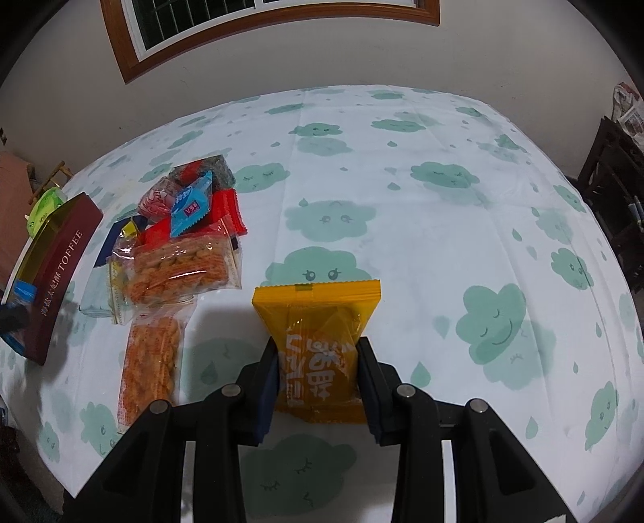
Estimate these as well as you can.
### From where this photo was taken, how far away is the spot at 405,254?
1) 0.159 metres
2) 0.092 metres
1) 0.159 metres

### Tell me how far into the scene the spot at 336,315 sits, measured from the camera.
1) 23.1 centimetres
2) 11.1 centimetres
2) 11.1 centimetres

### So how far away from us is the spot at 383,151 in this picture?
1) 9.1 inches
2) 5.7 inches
1) 9.1 inches

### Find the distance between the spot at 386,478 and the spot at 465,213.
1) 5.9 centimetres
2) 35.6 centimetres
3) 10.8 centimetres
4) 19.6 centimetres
4) 19.6 centimetres

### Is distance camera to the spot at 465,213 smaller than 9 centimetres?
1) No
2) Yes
1) No

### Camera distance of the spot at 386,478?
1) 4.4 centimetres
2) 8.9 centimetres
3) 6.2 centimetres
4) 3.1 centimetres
2) 8.9 centimetres

